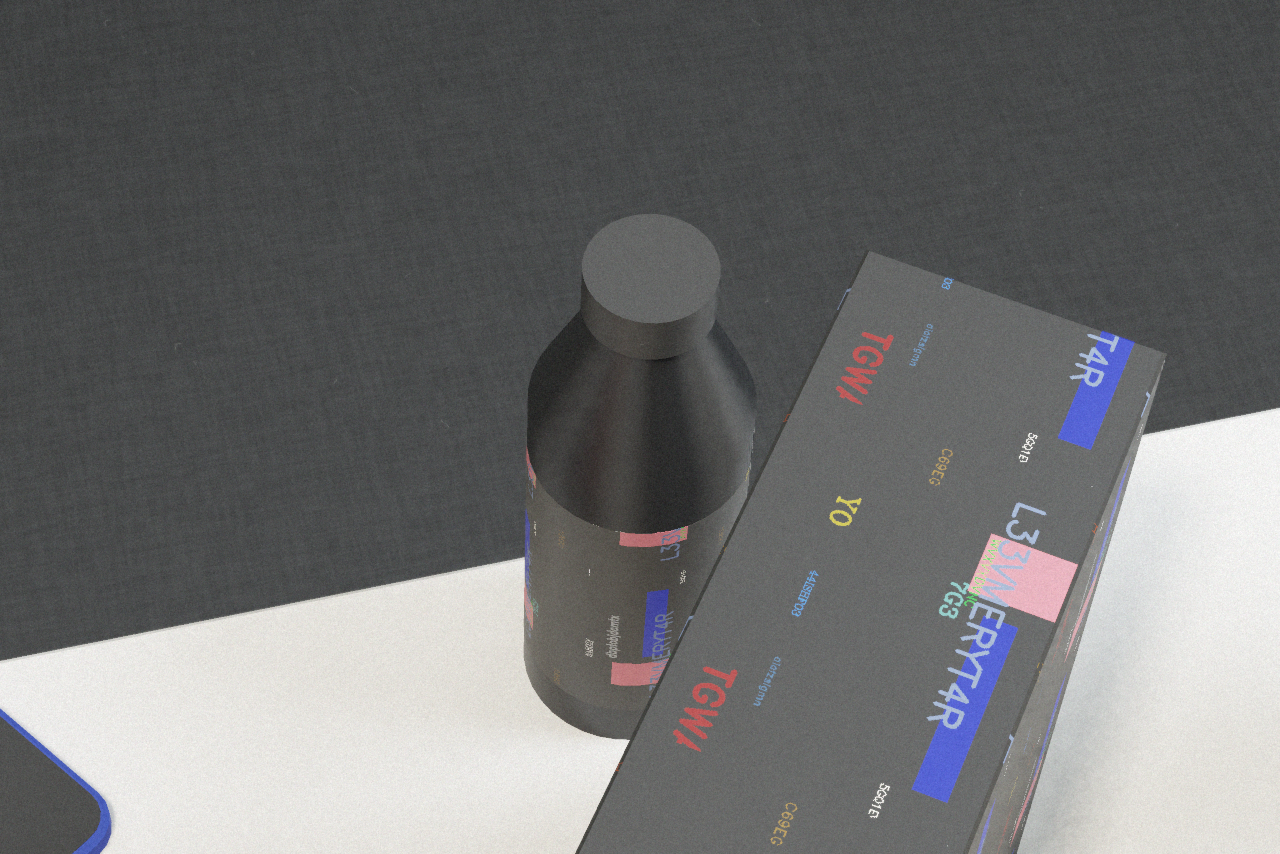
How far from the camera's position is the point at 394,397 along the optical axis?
1.637m

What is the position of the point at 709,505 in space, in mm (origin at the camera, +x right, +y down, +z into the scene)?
(16, 18, 703)

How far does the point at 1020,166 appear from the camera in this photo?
5.730 feet

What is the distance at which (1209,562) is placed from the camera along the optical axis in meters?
0.819

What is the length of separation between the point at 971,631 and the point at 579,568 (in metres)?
0.184

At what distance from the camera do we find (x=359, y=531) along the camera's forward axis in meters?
1.587

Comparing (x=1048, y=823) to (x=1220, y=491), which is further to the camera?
(x=1220, y=491)

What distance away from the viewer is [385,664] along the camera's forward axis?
2.594ft

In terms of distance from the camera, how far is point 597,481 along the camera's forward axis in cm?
69.0

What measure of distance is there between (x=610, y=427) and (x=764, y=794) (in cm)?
16.5

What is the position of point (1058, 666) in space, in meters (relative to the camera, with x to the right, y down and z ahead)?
(0.083, 0.048, 0.614)

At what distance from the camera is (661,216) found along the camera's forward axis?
0.674 m

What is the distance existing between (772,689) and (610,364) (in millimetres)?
147

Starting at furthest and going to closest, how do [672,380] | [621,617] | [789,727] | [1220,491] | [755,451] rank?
[755,451]
[1220,491]
[621,617]
[672,380]
[789,727]

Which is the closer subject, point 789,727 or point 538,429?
point 789,727

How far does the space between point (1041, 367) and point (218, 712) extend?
0.916 feet

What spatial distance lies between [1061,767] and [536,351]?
0.901 meters

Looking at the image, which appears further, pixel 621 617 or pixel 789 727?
pixel 621 617

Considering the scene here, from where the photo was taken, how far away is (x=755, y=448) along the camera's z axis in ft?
5.338

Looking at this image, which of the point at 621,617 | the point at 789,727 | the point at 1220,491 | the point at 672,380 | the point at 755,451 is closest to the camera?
the point at 789,727

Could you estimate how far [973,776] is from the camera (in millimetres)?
535

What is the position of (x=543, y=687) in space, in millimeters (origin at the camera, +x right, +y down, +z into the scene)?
(-24, 66, 780)

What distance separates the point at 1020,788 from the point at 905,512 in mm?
102
